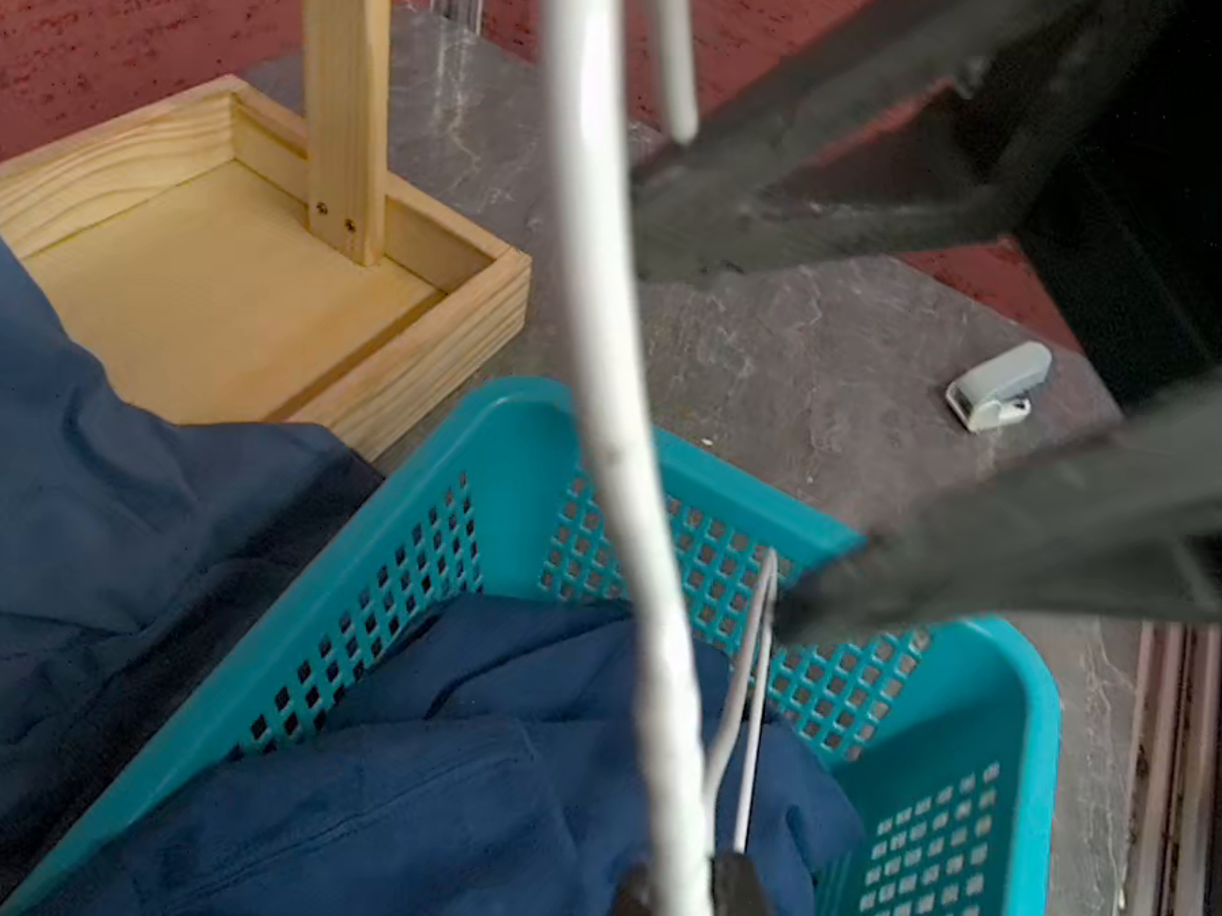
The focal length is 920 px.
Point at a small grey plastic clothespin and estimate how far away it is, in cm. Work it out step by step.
Pixel: (987, 396)
Edges: (956, 417), (1051, 364)
Span in the image = √((1051 - 956)² + (417 - 364)²) = 109 px
Real span ≈ 7.1 cm
Depth = focal length · real span / span in the image = 920 · 7.1 / 109 = 59.9 cm
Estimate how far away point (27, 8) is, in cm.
51.6
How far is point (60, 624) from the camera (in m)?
0.327
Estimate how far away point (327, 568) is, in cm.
31.5
